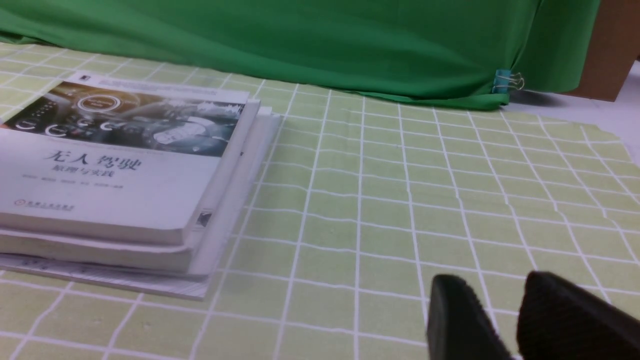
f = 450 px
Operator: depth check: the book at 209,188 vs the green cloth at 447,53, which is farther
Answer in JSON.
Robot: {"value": "green cloth"}
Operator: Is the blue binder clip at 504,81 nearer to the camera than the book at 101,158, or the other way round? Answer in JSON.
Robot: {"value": "book"}
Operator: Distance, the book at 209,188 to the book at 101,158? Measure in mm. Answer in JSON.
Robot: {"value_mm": 96}
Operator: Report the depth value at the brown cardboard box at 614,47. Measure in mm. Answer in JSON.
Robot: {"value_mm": 633}
